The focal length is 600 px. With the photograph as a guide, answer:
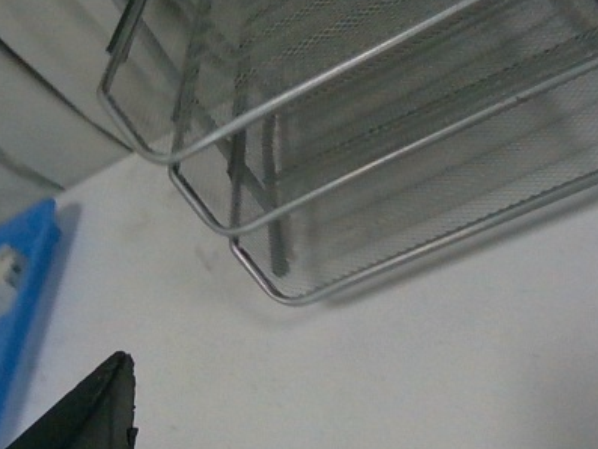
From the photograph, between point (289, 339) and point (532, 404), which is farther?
point (289, 339)

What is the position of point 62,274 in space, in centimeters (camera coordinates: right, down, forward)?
(-24.3, 5.2, 61.8)

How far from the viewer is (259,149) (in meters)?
0.51

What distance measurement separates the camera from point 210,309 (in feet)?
1.52

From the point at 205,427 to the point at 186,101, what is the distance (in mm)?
211

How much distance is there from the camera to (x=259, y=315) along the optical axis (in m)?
0.43

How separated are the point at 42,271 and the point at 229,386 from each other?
12.30 inches

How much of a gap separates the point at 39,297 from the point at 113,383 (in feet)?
1.88

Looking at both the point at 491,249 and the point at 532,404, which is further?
the point at 491,249

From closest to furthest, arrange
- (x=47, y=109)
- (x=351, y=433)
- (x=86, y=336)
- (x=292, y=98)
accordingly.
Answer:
(x=292, y=98) → (x=351, y=433) → (x=86, y=336) → (x=47, y=109)

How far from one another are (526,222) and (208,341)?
0.24m

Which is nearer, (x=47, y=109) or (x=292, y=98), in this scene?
(x=292, y=98)

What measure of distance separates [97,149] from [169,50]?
0.32 m

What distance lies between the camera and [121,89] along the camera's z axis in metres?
0.33

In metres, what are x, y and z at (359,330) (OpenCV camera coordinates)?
(0.038, 0.066, 0.376)

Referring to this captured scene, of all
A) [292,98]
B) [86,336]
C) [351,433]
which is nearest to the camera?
[292,98]

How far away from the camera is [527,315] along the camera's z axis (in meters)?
0.32

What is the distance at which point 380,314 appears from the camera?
1.230 feet

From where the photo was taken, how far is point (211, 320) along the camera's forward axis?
45.6cm

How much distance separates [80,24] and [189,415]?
38.6 cm

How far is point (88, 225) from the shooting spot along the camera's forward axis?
0.65 meters

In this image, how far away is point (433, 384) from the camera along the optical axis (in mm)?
327

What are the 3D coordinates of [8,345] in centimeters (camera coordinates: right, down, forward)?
(-26.3, 11.0, 54.3)
